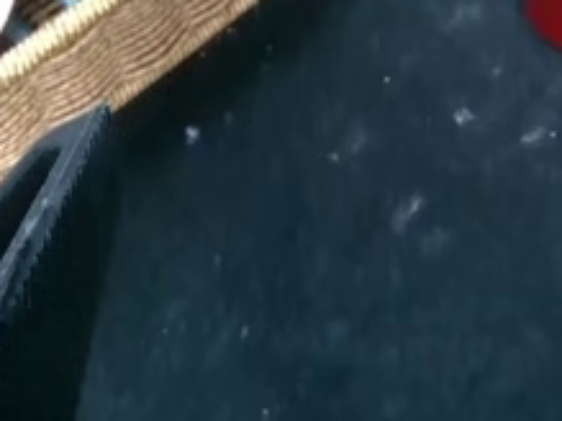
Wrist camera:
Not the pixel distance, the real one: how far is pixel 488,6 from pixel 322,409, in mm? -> Around 178 millimetres
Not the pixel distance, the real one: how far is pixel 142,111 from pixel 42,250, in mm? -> Around 242 millimetres
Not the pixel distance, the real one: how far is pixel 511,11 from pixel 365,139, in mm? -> Around 87 millimetres
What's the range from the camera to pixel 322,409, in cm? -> Around 29.6 centimetres
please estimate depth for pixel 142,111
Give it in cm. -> Around 33.2 centimetres
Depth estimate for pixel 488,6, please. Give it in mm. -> Around 340 millimetres
